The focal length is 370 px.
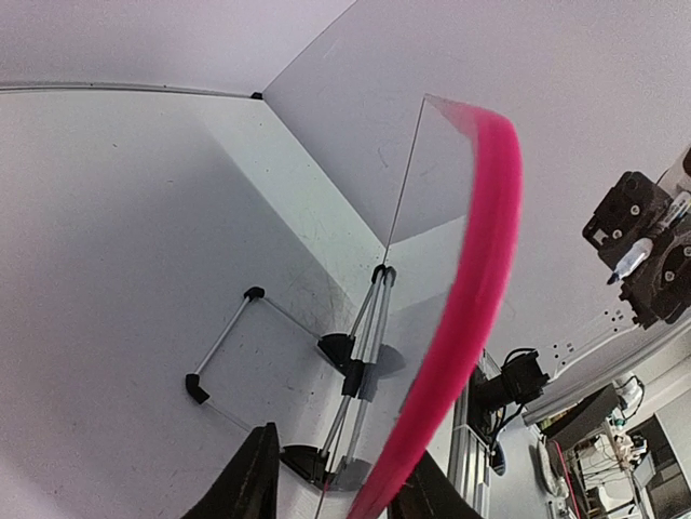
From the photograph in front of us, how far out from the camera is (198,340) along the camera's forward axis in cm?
30.4

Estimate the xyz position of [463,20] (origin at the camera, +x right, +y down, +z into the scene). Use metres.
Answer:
(0.258, -0.471, 0.614)

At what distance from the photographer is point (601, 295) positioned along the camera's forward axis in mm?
677

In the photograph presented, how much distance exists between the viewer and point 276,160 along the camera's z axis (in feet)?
2.081

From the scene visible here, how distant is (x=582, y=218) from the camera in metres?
0.652

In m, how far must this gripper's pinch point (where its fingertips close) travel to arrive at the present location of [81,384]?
0.209

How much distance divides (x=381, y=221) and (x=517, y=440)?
609 mm

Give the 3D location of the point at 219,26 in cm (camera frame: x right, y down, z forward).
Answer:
(-18.4, -35.6, 48.6)

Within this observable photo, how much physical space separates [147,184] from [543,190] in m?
0.705

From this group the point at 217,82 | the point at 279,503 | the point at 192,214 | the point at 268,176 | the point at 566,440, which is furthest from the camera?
the point at 566,440

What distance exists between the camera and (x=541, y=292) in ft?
2.389

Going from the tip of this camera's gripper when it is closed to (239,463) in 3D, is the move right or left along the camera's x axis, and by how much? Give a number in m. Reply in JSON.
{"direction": "left", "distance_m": 0.022}

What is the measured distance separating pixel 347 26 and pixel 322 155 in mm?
296

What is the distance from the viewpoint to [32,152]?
0.258m

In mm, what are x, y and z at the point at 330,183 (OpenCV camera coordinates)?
(-12, -146, 766)

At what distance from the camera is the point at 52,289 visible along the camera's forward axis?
0.219 m

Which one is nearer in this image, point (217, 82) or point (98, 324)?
point (98, 324)

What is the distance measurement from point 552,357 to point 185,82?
808mm

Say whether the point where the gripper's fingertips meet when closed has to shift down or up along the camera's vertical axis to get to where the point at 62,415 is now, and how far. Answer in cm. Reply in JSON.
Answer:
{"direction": "down", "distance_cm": 5.4}

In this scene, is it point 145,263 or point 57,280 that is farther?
point 145,263

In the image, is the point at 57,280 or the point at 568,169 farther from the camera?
the point at 568,169

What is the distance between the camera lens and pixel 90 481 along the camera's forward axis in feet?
0.540

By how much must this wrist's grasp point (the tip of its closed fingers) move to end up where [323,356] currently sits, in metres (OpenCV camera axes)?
(-0.016, 0.070, 0.328)

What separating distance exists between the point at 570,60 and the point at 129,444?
0.880m

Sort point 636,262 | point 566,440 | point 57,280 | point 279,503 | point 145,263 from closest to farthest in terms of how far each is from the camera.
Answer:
point 636,262 → point 57,280 → point 279,503 → point 145,263 → point 566,440

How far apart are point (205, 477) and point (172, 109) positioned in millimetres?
477

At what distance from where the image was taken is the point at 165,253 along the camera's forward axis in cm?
33.1
